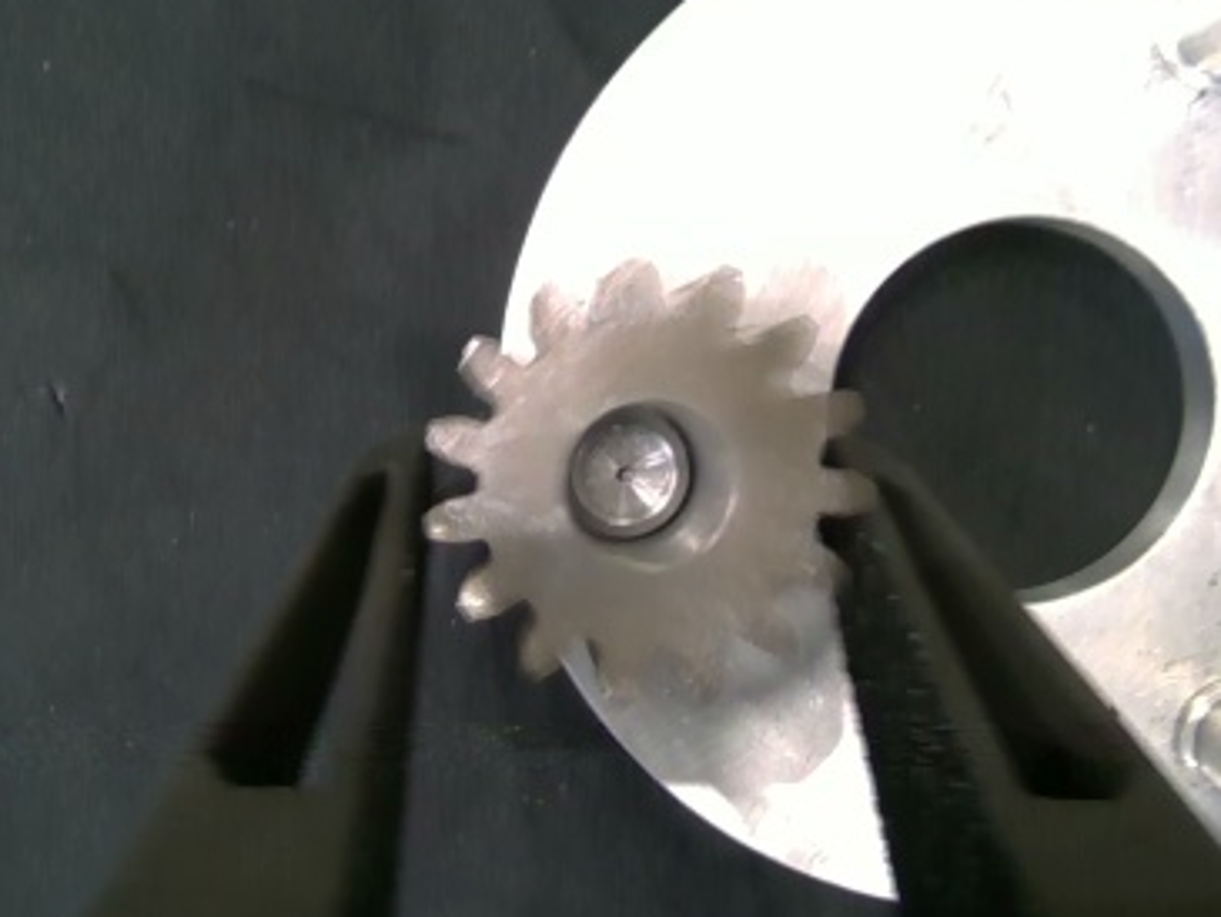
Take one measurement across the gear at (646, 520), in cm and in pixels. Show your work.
Actual size ≈ 4.1 cm
Endpoints: (640, 678), (656, 277)
Apparent size = √((656 - 640)² + (678 - 277)²) = 401 px
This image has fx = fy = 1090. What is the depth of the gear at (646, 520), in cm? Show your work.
Depth = focal length · actual size / apparent size = 1090 · 4.1 / 401 = 11.1 cm
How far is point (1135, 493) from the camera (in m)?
0.148
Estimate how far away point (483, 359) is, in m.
0.112
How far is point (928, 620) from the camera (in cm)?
9.4
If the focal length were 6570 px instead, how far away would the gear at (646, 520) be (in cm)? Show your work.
Depth = focal length · actual size / apparent size = 6570 · 4.1 / 401 = 67.2 cm
